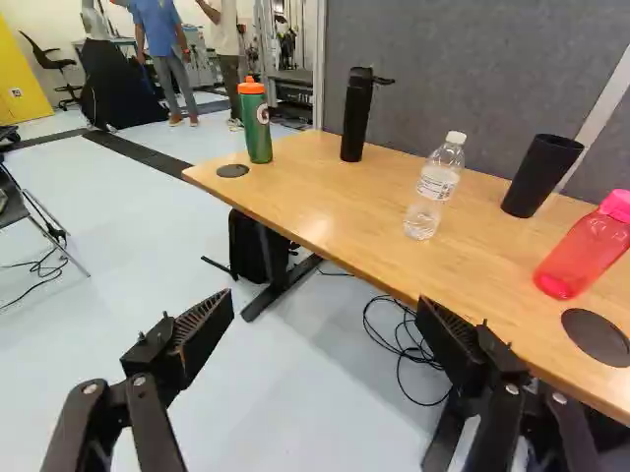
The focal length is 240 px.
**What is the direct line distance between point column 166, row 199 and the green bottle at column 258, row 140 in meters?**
Roughly 1.570 m.

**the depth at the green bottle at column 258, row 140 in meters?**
Roughly 0.670 m.

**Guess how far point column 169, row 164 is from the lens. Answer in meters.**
Roughly 2.330 m.

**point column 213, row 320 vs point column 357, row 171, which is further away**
Point column 357, row 171.

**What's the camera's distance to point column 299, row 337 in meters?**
Roughly 1.005 m.

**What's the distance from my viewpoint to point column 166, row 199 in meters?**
Roughly 1.835 m.

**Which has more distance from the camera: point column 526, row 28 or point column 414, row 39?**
Point column 414, row 39.

